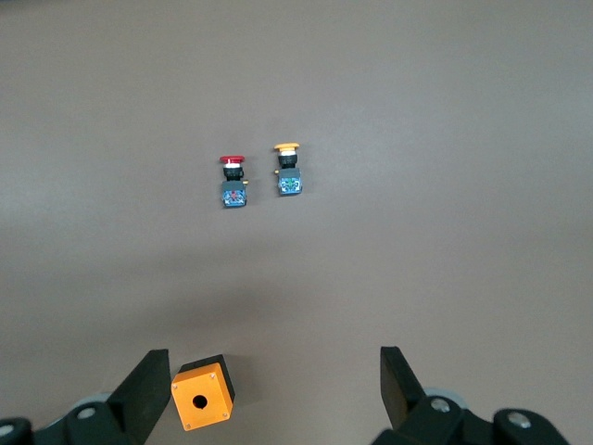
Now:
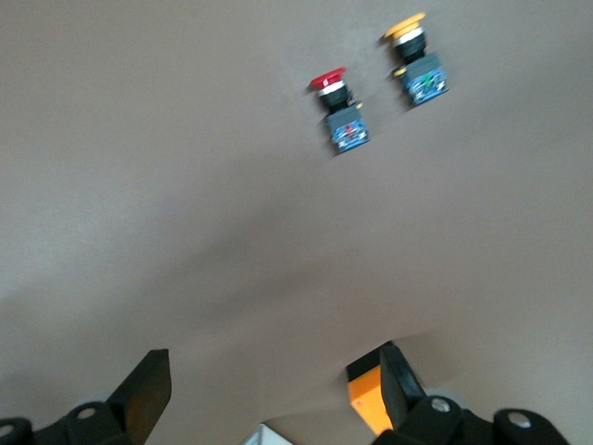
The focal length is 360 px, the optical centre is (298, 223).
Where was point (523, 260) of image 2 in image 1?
[328, 323]
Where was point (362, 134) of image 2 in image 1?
[241, 200]
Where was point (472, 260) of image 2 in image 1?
[294, 312]
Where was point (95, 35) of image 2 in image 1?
[99, 80]
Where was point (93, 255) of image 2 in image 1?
[28, 215]
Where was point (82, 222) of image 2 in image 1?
[32, 190]
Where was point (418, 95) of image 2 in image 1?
[282, 189]
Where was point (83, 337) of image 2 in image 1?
out of view
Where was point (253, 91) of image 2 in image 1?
[185, 149]
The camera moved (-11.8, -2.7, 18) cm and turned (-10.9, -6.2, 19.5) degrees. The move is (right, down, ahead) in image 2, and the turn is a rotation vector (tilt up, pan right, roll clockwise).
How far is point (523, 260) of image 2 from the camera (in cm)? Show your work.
In image 1: (328, 323)
Lens distortion: small
With the camera's turn undone = (328, 323) rotated by (10.9, 6.2, -19.5) degrees = (386, 233)
Parallax in x = 386 − 523 = -137 px
Pixels from centre = 386 − 298 = 88 px
Depth = (focal length × move right − pixels from centre × move ahead) ÷ parallax = (360 × (-11.8) − 88 × 18) ÷ (-137) = (-4248 − 1584) ÷ (-137) = -5832 ÷ (-137) = 42.6 cm
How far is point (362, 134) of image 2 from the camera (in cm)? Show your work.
In image 1: (241, 200)
Lens distortion: small
With the camera's turn undone = (241, 200) rotated by (10.9, 6.2, -19.5) degrees = (263, 146)
Parallax in x = 263 − 362 = -99 px
Pixels from centre = 263 − 298 = -35 px
Depth = (focal length × move right − pixels from centre × move ahead) ÷ parallax = (360 × (-11.8) − (-35) × 18) ÷ (-99) = (-4248 − (-630)) ÷ (-99) = -3618 ÷ (-99) = 36.5 cm
